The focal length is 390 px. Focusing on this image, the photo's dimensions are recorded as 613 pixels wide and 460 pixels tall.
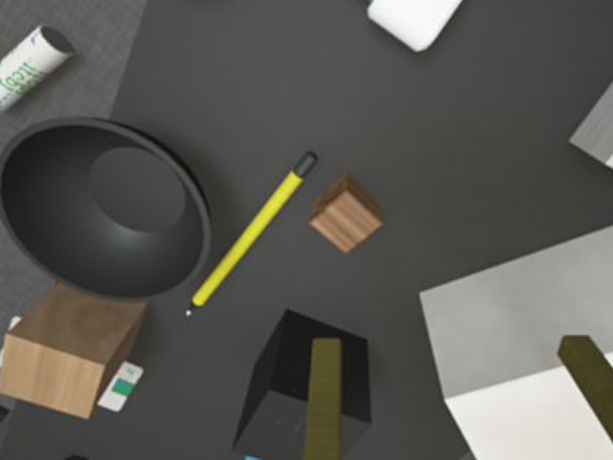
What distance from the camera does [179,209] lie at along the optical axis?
211 mm

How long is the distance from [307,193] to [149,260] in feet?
0.30

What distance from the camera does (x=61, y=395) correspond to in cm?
22.8

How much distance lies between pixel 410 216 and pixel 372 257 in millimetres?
33

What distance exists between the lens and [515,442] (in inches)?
7.06

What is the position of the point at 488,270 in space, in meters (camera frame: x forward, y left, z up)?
(0.214, -0.104, -0.023)

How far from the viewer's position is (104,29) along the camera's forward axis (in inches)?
6.80

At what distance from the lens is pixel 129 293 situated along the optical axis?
208mm

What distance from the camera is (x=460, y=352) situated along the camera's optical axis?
18.3cm

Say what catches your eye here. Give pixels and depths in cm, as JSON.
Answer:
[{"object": "pen", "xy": [254, 227], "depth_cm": 20.9}, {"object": "cube", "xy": [346, 213], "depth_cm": 17.9}, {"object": "bowl", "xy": [102, 207], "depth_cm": 21.6}]

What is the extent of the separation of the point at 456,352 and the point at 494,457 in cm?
5.3

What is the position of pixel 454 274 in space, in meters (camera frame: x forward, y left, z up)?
(0.220, -0.087, -0.026)

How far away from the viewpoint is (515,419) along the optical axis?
17.1 cm

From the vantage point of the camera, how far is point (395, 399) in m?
0.28
